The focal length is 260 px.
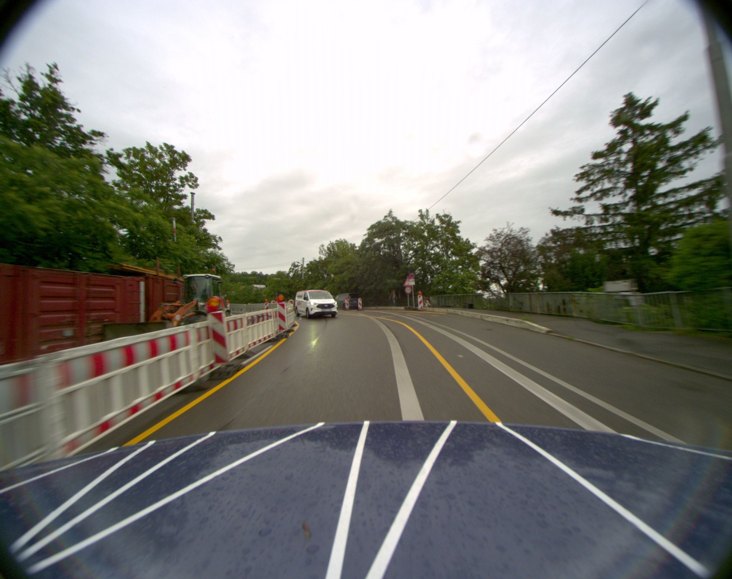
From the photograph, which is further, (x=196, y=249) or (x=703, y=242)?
(x=196, y=249)

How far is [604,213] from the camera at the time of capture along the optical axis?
16474 mm

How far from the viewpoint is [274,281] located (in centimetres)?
4495

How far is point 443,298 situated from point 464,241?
20.5ft

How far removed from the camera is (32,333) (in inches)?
247

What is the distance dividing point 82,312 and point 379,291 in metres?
27.4

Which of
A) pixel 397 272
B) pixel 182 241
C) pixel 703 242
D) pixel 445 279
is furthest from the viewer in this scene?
pixel 397 272

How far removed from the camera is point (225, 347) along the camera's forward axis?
5087 millimetres

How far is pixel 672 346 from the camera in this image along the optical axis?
582 centimetres

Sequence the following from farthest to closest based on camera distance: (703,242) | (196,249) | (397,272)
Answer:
(397,272)
(196,249)
(703,242)

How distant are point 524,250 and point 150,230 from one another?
19.8 m

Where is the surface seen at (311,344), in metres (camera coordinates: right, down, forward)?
(-1.86, 1.73, 8.56)

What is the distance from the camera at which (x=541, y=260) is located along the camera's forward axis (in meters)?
14.3

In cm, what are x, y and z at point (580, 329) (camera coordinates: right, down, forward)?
(690, 119, 833)

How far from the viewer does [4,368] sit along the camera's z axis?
19.0 feet

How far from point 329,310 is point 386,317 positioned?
3.75m

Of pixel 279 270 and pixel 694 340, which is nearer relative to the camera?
pixel 694 340

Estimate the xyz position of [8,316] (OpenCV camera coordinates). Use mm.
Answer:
(-8244, 548, 5897)

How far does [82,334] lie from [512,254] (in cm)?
1769

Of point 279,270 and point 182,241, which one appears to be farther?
point 279,270

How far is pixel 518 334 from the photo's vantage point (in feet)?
28.1

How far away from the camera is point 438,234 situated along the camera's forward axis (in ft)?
83.9

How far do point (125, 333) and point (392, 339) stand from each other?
334 inches
